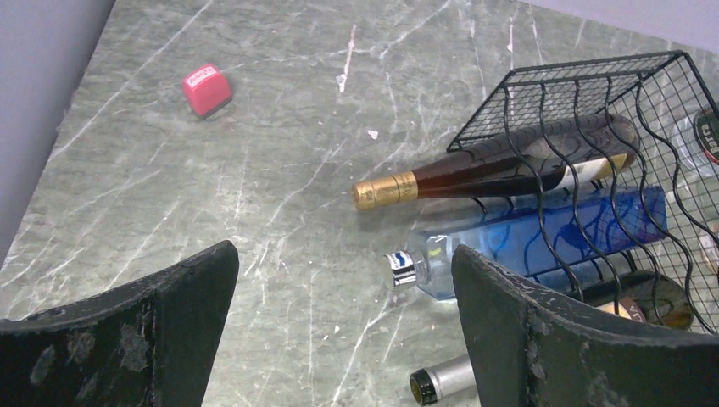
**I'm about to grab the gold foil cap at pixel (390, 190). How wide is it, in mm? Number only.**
27

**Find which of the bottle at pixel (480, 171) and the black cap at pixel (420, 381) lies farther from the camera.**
bottle

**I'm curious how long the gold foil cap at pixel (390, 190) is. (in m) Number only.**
0.063

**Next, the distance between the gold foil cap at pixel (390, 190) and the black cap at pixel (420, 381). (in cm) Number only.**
17.2

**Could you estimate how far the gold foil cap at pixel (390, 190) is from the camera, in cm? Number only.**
36.0

